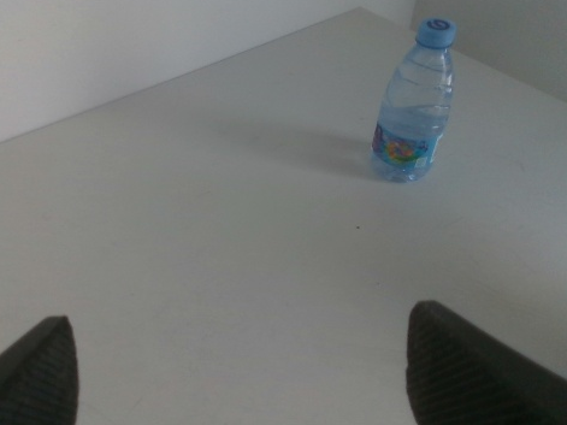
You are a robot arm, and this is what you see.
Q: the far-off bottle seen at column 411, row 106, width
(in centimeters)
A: about 6.3 cm
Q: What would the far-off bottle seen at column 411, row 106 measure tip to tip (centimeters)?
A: about 16.5 cm
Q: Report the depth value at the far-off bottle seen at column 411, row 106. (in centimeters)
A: about 51.3 cm
